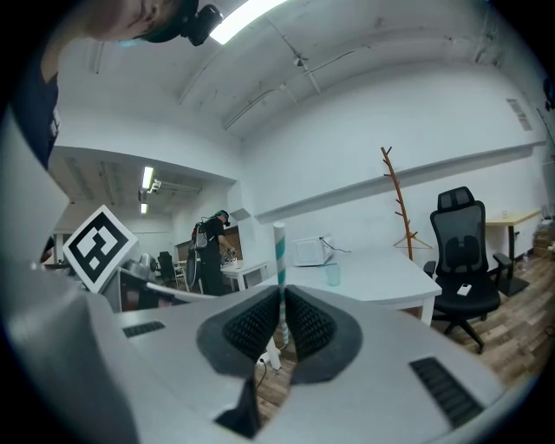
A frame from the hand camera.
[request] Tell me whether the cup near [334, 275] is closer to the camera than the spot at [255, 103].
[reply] Yes.
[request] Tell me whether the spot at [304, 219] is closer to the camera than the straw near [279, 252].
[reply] No.
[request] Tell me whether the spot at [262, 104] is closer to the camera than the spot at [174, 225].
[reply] Yes.
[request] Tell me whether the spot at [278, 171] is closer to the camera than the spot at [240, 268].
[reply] No.
